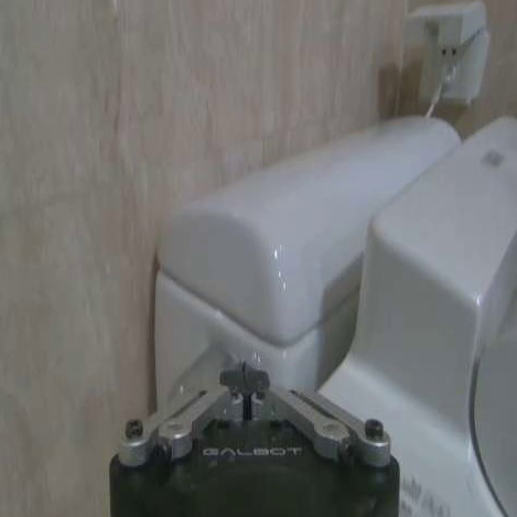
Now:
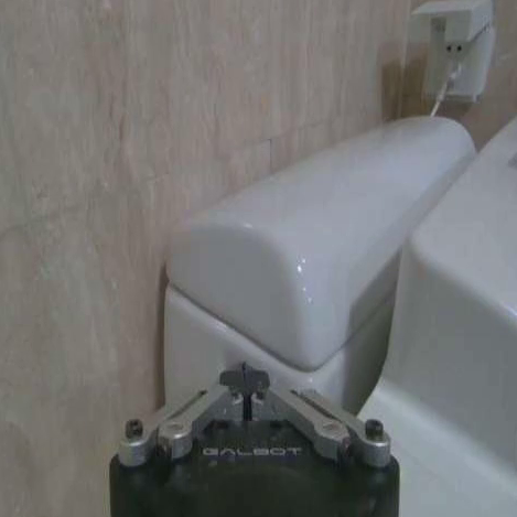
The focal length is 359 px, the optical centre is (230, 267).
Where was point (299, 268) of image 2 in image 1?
[275, 254]
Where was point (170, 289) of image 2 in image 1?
[161, 274]
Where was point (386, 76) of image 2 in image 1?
[382, 78]
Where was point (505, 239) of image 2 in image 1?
[465, 226]
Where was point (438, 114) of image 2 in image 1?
[432, 115]
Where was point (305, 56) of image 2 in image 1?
[298, 57]
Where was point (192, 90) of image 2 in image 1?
[185, 88]
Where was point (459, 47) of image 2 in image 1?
[453, 51]
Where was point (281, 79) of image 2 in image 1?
[274, 79]
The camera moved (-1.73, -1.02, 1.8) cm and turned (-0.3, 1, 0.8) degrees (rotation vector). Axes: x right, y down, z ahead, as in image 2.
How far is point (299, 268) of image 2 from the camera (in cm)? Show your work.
In image 1: (275, 254)
Lens distortion: small
With the camera's turn undone = (275, 254) rotated by (0.3, -1, -0.8) degrees = (268, 252)
Shift in x = 268 - 299 = -31 px
Pixels from centre = 268 - 230 = 38 px
Depth = (focal length * move right - pixels from centre * move ahead) / shift = (359 * (-1.73) - 38 * 1.8) / (-31) = (-621.07 - 68.4) / (-31) = -689.47 / (-31) = 22.2 cm
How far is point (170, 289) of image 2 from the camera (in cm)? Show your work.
In image 1: (161, 274)
Lens distortion: small, but non-square pixels can throw off triangulation
Depth by eye ≈ 31.1 cm
